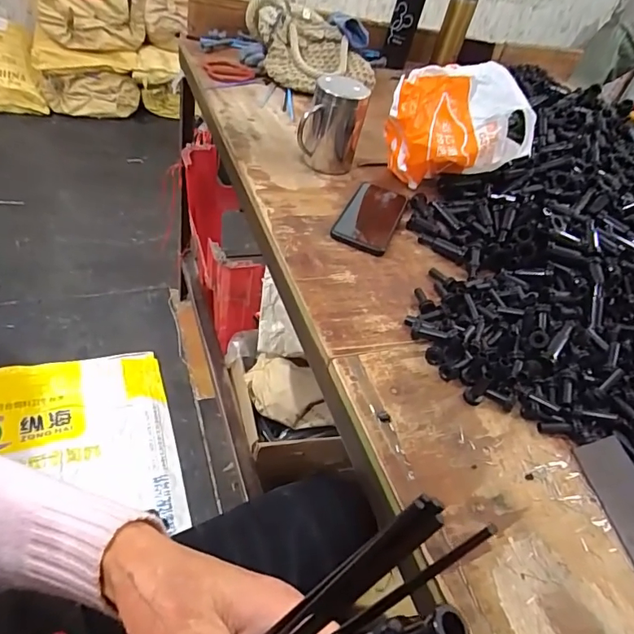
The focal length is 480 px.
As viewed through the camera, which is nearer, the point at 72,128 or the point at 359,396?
the point at 359,396

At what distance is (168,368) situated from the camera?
1299 mm

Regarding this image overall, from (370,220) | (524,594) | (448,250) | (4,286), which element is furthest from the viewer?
(4,286)

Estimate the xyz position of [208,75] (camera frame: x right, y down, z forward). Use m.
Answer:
(-0.202, -0.449, 0.887)

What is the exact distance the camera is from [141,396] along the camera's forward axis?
1210mm

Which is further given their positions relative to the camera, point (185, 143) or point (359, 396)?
point (185, 143)

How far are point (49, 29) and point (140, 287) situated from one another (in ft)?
3.818

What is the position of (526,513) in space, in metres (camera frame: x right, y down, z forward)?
(0.171, 0.161, 0.396)

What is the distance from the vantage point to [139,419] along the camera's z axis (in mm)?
1164

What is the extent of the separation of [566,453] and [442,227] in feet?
1.109

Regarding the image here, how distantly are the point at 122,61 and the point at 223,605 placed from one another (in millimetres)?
2222

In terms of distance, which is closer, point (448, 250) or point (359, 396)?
point (359, 396)

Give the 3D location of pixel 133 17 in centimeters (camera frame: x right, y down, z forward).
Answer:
(-69.1, -112.9, 179.4)

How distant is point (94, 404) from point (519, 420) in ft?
3.396

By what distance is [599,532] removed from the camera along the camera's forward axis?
0.399m

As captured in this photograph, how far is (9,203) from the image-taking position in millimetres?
1612

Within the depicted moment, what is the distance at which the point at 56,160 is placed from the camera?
1.814 metres

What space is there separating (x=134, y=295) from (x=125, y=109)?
1086mm

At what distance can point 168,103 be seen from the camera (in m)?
2.129

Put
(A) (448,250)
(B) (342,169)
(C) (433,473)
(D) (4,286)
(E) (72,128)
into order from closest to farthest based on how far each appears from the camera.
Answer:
(C) (433,473)
(A) (448,250)
(B) (342,169)
(D) (4,286)
(E) (72,128)

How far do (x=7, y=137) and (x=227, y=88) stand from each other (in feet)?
4.773

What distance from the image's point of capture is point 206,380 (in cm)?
128.3

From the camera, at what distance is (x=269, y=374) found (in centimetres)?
100.8
